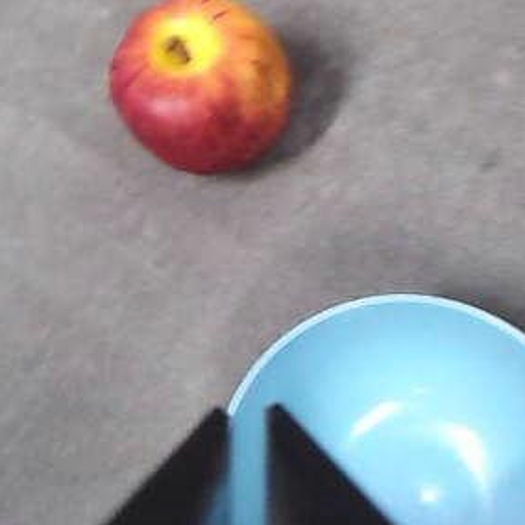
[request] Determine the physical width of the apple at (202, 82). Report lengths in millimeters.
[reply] 76
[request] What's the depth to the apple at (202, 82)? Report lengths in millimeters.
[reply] 321
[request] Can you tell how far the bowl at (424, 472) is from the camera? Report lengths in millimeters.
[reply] 302
